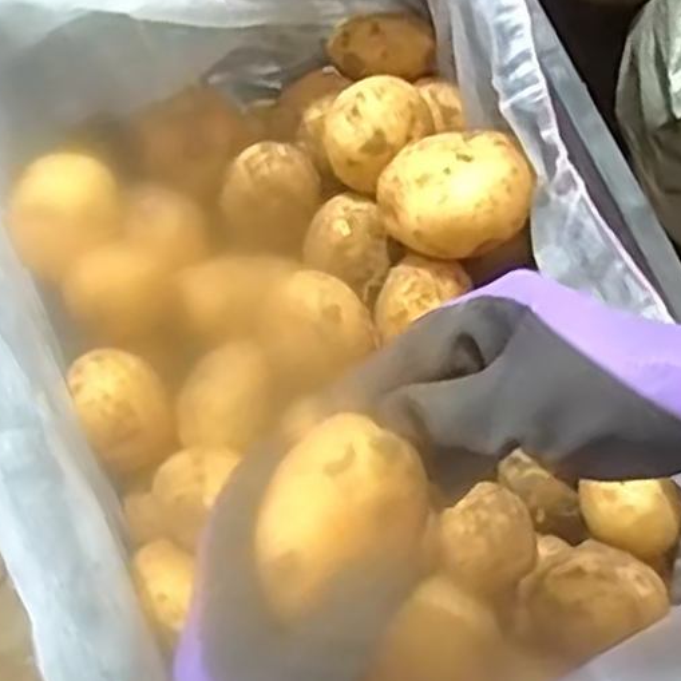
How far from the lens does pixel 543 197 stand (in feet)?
1.712

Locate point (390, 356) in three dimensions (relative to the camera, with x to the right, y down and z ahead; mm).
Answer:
(18, 6, 333)

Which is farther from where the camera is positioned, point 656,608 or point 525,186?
point 525,186

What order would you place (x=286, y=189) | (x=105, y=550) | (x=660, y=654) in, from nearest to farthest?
(x=660, y=654), (x=105, y=550), (x=286, y=189)

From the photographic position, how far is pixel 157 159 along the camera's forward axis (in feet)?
1.947

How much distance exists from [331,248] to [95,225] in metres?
0.136

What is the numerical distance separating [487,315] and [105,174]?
0.315 metres

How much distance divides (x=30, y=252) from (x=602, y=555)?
1.152 feet

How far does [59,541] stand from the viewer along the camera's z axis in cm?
42.4

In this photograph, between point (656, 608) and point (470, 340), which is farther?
point (656, 608)

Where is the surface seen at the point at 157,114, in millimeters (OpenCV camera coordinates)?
(-111, -137, 582)

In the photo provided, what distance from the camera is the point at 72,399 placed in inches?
20.14

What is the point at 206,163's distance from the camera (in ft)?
1.872

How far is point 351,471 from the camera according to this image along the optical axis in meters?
0.323

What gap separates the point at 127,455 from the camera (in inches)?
20.53

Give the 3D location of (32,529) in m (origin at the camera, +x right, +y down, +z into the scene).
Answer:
(-0.137, 0.085, 0.421)

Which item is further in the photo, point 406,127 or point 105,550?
point 406,127

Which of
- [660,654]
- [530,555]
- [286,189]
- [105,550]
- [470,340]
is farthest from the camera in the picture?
[286,189]

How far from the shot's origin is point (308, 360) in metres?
0.538

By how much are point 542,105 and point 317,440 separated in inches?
10.08

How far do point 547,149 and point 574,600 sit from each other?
9.36 inches

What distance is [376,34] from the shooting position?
59.2 centimetres

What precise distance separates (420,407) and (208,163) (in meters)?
0.293
